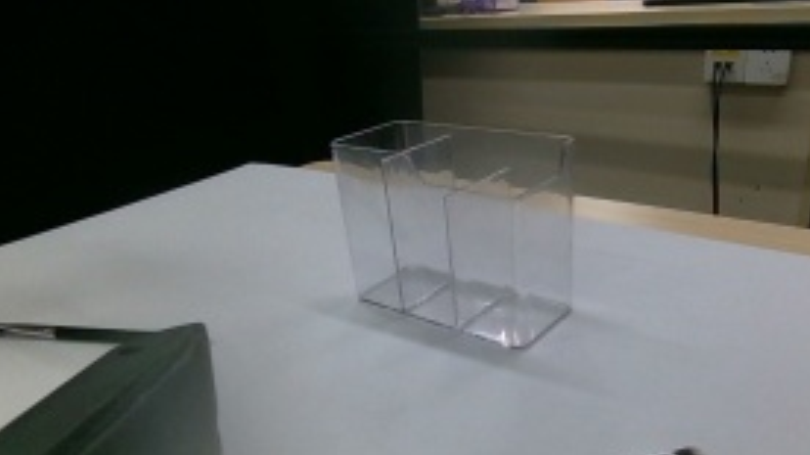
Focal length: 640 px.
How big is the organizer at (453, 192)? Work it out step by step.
True span ≈ 13.3 cm
Opposite edges: (347, 234), (570, 234)
Span in pixels = 570 − 347 = 223 px
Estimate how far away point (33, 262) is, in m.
0.506
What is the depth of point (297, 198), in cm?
60.3
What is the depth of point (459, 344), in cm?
34.8
